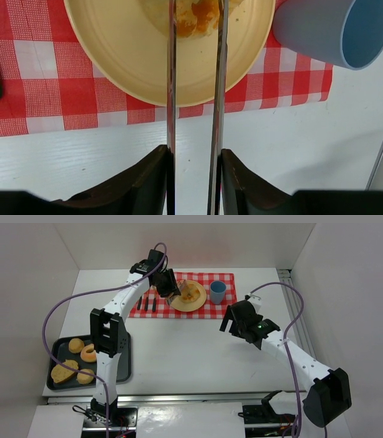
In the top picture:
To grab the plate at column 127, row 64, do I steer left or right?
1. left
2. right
1
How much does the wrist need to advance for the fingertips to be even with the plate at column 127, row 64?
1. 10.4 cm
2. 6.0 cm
1
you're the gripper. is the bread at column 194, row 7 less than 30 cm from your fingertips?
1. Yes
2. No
1
